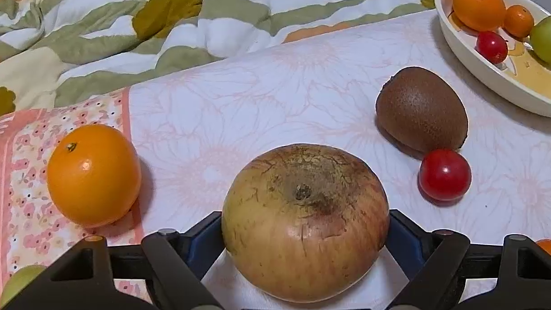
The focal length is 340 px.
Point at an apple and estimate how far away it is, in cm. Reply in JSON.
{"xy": [305, 216], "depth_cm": 11.6}
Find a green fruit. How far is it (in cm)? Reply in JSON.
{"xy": [550, 39], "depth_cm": 26.0}
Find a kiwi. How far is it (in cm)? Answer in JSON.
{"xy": [420, 110], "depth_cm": 19.3}
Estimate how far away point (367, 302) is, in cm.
15.8
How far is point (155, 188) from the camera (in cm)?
18.8
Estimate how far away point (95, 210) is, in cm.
14.9
